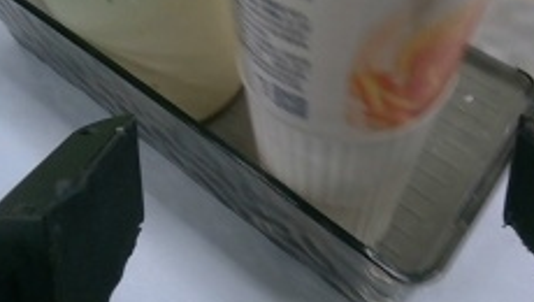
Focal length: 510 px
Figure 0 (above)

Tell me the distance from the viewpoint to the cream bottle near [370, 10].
~78 millimeters
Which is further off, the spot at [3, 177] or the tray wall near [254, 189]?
the spot at [3, 177]
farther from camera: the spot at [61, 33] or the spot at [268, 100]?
the spot at [61, 33]
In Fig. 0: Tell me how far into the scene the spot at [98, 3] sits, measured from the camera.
~172 millimeters
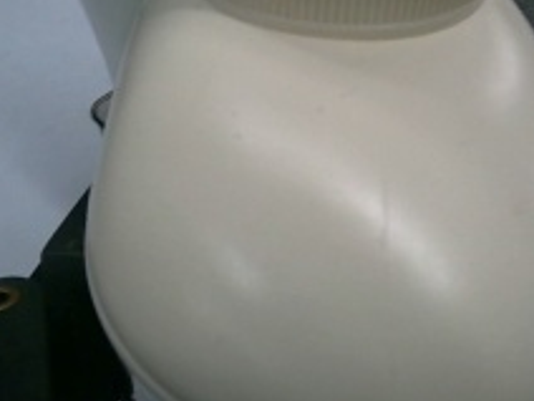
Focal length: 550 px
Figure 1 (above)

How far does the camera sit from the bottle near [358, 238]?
~59 millimeters
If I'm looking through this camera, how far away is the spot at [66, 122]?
~411 millimeters
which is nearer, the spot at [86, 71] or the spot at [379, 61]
the spot at [379, 61]
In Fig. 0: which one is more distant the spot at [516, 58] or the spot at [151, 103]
the spot at [516, 58]
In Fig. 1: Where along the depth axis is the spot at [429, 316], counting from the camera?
~57 millimeters
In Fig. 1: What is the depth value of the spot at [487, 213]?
~62 millimeters
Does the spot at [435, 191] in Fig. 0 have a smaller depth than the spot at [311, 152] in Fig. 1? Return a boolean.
false
